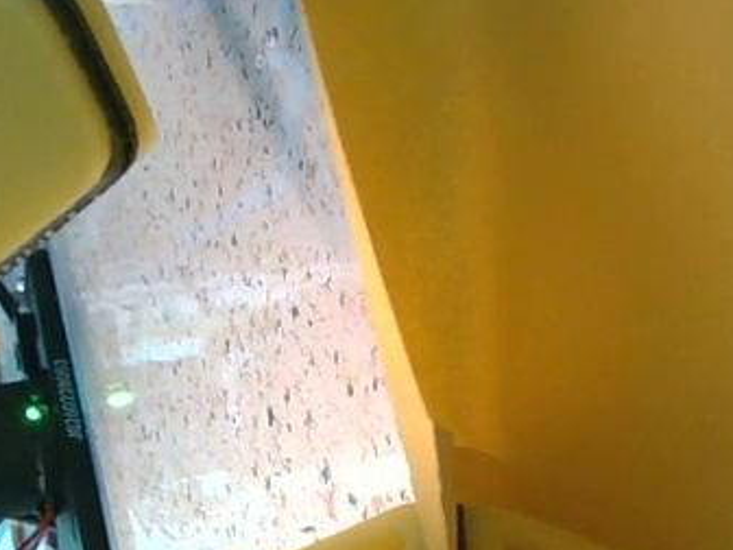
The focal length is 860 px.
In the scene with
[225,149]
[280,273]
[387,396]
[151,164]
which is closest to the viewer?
[387,396]

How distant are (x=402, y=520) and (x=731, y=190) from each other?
0.04 m

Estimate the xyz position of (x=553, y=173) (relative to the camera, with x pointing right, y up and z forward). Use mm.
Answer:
(19, 10, 86)

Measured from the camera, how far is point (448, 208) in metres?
0.10

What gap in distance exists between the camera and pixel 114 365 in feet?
1.07

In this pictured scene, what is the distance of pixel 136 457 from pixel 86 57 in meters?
0.27

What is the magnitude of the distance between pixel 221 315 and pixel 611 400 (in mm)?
134

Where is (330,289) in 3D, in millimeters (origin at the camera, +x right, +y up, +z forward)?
(-6, -2, 147)

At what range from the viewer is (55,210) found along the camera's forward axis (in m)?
0.06

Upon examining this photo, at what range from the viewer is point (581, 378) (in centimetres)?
8.5

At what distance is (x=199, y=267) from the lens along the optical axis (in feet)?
0.71

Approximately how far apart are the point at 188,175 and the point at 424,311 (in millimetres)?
129

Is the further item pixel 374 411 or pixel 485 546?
pixel 374 411

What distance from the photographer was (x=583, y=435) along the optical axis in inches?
3.36

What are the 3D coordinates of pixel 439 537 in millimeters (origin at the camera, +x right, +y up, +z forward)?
(7, -23, 77)

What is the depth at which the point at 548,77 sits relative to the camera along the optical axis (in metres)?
0.09

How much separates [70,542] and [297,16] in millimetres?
323

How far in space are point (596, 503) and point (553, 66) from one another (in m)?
0.04

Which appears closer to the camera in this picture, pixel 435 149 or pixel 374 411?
pixel 435 149

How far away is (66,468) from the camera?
0.40m

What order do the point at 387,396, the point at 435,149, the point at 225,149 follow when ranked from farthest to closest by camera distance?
the point at 225,149
the point at 387,396
the point at 435,149

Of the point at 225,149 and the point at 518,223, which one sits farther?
the point at 225,149

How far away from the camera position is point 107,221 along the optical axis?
1.040 feet
